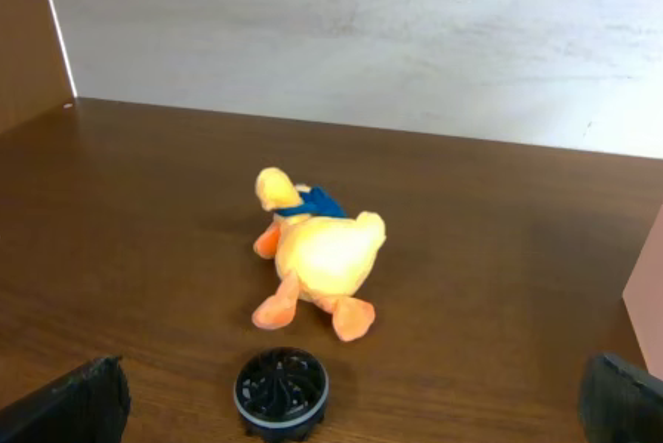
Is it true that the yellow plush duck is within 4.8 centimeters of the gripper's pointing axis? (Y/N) N.
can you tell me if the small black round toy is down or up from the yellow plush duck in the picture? Down.
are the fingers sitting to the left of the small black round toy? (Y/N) N.
